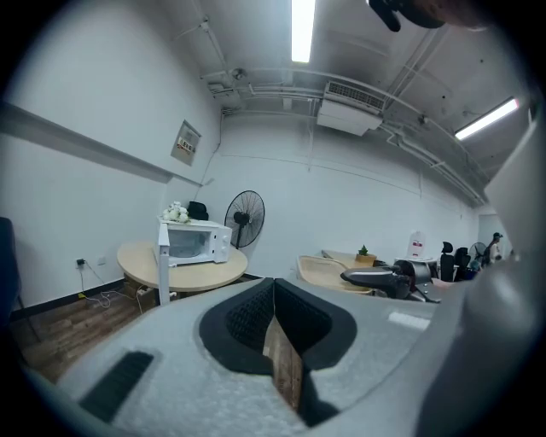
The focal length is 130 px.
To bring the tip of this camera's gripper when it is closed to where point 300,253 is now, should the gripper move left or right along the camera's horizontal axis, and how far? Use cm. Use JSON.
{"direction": "right", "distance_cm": 46.2}

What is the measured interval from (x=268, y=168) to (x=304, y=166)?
0.643m

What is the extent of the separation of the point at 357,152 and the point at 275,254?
244.0 cm

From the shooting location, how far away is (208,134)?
6.363 ft

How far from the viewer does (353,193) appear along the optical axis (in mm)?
2057

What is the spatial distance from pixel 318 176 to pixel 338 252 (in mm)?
1351

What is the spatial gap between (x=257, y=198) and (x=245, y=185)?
522mm

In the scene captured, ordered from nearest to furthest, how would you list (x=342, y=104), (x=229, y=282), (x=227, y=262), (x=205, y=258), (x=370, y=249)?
(x=229, y=282) → (x=205, y=258) → (x=227, y=262) → (x=342, y=104) → (x=370, y=249)

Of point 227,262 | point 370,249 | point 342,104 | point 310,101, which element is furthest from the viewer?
point 370,249

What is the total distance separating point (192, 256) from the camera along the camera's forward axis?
2.416 ft

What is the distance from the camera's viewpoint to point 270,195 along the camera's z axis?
2167 millimetres

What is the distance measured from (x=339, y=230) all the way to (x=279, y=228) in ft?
3.366

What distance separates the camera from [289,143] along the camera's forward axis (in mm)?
2172

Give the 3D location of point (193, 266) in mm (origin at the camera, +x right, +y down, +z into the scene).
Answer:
(-497, 319, 703)

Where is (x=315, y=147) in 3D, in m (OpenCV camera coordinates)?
(0.773, -1.251, 2.135)

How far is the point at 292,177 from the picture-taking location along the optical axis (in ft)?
7.066

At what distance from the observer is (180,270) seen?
1.991ft

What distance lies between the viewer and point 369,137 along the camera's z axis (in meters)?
2.025

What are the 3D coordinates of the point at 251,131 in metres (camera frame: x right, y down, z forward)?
(-0.416, -1.623, 2.225)

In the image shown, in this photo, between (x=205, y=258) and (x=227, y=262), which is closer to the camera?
(x=205, y=258)

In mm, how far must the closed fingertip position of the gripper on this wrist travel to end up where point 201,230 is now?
783

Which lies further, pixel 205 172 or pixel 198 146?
pixel 205 172

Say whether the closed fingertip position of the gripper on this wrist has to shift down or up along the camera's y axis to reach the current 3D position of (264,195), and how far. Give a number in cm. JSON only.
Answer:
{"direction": "up", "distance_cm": 39.2}

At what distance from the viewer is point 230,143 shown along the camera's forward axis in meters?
2.252

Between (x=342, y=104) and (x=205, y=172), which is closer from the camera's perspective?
(x=342, y=104)

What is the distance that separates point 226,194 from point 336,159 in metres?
2.088

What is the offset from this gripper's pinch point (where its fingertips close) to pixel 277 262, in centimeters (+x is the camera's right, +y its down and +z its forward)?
(7.5, 74.5, 201.6)
